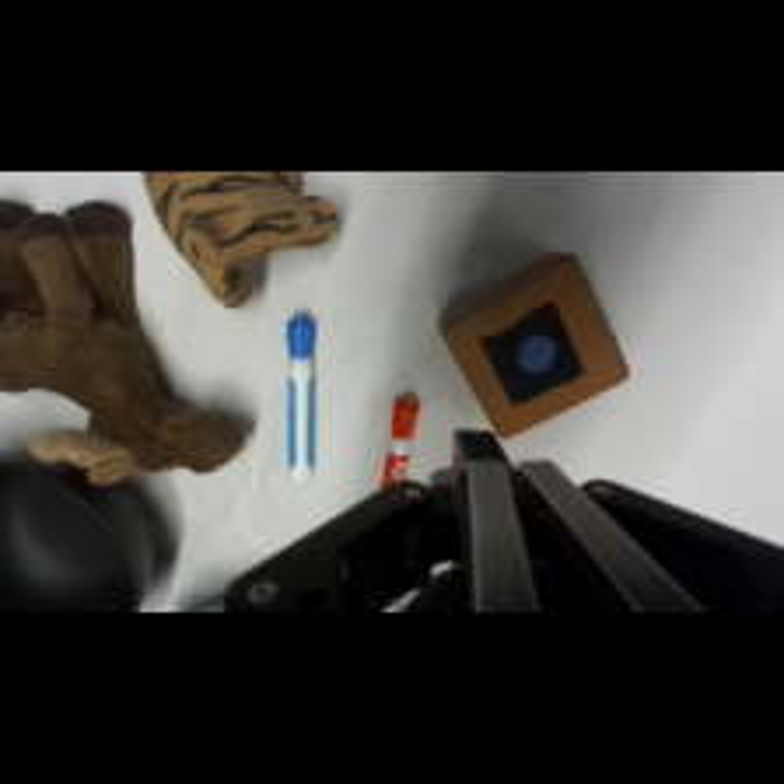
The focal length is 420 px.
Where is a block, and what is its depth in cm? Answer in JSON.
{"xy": [533, 348], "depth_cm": 25.5}
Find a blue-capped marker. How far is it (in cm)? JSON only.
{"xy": [299, 327], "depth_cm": 28.3}
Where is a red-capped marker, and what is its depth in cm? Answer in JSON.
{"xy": [407, 411], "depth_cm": 29.6}
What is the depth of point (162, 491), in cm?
34.1
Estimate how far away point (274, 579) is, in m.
0.082
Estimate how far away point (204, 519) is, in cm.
34.7
